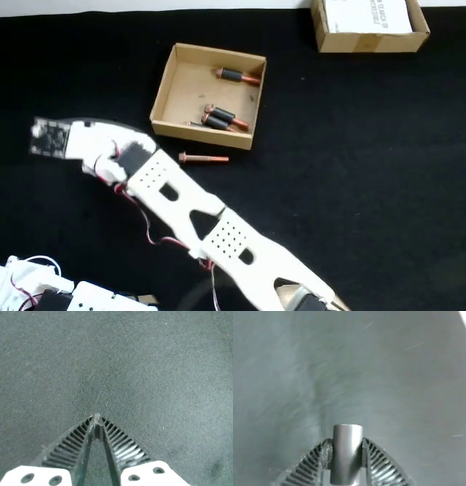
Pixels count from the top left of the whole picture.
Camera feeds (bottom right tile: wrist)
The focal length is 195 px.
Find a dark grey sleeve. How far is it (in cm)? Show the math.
Location: (345, 453)
Edges: (345, 485), (349, 424)
Apparent size = sqrt((349 - 345)^2 + (485 - 424)^2) = 61 px
True size ≈ 3.7 cm
Depth = focal length * true size / apparent size = 195 * 3.7 / 61 = 11.8 cm
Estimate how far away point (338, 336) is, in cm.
24.6
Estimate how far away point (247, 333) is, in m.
0.195
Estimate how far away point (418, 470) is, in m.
0.244
